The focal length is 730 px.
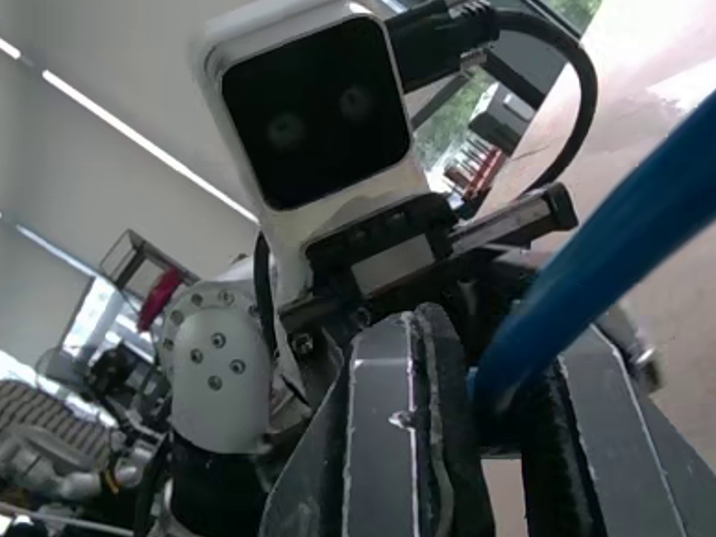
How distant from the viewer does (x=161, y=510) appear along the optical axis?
1.032 ft

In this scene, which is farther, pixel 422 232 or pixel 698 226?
pixel 422 232

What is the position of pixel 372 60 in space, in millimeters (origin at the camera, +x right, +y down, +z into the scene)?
(4, -51, 177)

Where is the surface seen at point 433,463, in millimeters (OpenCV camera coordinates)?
(7, 18, 67)

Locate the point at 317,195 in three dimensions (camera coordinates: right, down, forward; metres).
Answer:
(-0.010, -0.019, 0.192)

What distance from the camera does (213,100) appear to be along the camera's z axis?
174 millimetres

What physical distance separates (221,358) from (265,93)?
13.2 centimetres

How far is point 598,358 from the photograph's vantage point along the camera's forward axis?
0.074 meters

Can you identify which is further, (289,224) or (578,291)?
(289,224)

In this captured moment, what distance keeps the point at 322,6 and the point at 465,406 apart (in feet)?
0.418

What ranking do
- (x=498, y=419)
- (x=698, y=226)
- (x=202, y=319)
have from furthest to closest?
(x=202, y=319) → (x=498, y=419) → (x=698, y=226)

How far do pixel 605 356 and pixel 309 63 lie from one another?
12.1 centimetres

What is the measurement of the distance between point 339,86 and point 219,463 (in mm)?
177

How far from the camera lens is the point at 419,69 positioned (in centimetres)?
18.8

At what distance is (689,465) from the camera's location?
6.5 cm

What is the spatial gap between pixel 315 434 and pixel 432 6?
0.149m

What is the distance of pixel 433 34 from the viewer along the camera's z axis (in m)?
0.187

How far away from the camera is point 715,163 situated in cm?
5.1

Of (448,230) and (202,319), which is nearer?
(448,230)

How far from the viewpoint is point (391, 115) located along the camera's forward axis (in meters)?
0.186

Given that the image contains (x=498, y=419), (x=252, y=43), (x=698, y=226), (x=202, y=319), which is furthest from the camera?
(x=202, y=319)

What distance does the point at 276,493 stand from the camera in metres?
0.067

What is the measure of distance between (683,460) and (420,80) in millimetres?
142
